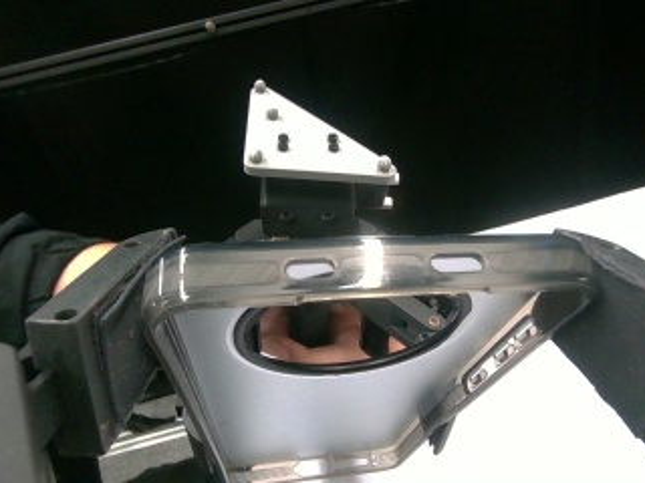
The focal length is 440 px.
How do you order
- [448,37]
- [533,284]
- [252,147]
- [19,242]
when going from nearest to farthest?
[533,284], [252,147], [19,242], [448,37]

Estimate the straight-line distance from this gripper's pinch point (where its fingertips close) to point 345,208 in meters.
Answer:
0.080

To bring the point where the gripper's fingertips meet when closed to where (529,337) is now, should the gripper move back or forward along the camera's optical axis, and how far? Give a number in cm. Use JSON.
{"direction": "back", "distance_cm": 2.0}

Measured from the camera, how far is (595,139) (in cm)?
116.6

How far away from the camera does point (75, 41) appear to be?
84.0 cm

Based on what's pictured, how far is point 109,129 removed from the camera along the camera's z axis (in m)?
0.877

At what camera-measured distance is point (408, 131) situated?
104.0cm

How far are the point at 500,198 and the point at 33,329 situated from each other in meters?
1.210

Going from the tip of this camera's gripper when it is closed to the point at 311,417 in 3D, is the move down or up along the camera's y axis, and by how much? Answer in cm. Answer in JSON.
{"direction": "down", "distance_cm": 4.8}

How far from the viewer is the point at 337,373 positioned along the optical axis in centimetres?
12.0

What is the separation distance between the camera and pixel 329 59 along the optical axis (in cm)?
94.5

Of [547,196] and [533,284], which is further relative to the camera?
[547,196]

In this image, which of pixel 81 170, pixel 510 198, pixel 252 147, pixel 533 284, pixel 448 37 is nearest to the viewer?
pixel 533 284

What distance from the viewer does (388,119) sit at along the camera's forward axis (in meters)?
1.019

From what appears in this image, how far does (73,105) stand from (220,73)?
291 millimetres

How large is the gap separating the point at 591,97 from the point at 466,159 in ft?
1.248

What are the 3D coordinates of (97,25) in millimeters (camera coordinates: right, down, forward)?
(-432, -417, 839)

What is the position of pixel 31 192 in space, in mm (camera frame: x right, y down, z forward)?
(-593, -101, 890)

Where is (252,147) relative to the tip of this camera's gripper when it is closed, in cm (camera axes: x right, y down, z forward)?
(-3.8, -4.5, 6.9)

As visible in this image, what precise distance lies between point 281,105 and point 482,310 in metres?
0.151

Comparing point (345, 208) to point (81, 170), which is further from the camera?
point (81, 170)

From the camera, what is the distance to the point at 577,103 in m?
1.125

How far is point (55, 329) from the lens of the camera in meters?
0.064

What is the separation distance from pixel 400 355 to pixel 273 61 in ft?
2.952

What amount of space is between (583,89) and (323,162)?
47.80 inches

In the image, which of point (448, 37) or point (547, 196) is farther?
point (547, 196)

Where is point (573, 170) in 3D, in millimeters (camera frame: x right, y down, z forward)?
(682, -194, 1179)
